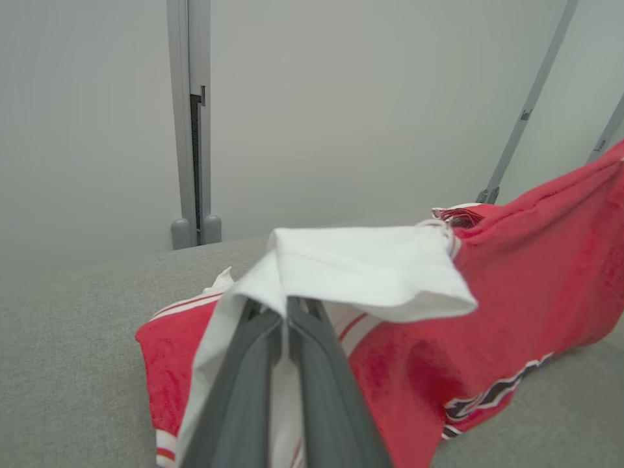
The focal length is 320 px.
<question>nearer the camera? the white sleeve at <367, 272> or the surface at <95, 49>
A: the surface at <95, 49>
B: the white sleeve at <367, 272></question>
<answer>B</answer>
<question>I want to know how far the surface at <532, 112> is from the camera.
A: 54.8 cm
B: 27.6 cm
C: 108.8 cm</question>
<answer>C</answer>
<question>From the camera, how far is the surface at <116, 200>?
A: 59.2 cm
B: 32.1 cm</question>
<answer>A</answer>
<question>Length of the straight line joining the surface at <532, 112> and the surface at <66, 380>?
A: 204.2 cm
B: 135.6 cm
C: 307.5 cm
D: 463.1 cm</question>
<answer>B</answer>
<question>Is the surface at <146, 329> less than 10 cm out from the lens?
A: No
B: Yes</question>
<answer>A</answer>
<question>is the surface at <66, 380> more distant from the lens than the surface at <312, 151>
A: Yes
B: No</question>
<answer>B</answer>
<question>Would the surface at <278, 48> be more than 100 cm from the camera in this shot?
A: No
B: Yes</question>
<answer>A</answer>
